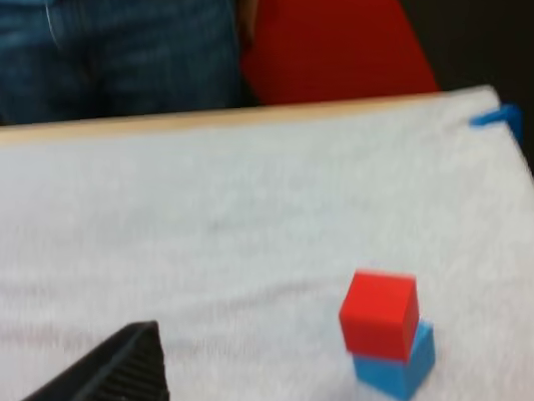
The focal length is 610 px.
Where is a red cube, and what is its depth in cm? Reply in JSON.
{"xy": [379, 310], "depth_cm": 36.2}
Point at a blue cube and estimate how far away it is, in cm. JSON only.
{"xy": [397, 379], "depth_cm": 38.5}
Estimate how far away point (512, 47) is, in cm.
94.9
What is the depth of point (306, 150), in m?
0.65
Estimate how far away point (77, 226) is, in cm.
58.1
